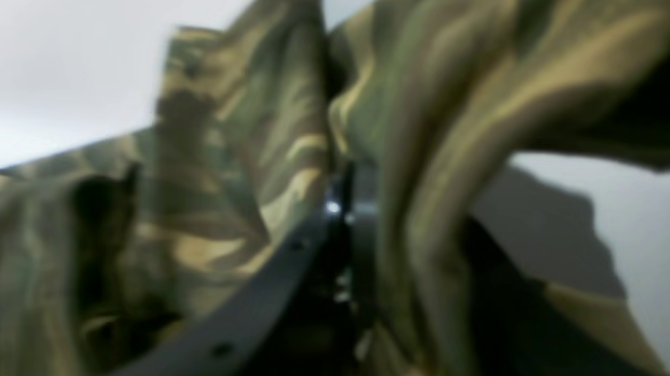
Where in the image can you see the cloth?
(414, 168)

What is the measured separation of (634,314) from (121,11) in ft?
1.174

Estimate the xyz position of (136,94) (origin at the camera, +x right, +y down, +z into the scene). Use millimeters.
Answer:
(-129, -61, 285)

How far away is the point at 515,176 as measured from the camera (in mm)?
161

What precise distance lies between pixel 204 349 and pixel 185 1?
273 millimetres

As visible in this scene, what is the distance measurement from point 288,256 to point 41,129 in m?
0.328

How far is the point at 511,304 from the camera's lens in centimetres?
6.6

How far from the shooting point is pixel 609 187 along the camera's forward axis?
143 mm

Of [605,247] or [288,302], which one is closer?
[288,302]

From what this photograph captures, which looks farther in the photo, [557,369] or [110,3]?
[110,3]

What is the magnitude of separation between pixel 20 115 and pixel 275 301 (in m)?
0.371

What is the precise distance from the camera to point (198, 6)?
273mm

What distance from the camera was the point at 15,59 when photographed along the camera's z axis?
366mm

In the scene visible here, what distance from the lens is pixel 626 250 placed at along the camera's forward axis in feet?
0.449

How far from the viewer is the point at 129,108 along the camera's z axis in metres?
0.286

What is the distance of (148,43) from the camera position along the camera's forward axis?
0.950 ft

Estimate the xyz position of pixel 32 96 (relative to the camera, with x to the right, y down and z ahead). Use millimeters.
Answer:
(-232, -70, 344)
